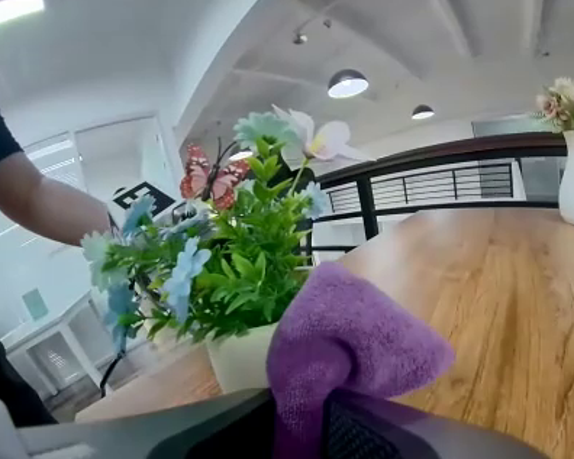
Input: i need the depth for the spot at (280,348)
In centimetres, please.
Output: 8.8 cm
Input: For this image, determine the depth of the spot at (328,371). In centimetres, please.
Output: 8.1 cm
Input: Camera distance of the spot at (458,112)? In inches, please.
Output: 167.6 in
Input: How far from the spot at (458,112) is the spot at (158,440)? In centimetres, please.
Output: 658.4 cm
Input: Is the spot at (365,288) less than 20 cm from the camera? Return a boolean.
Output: True
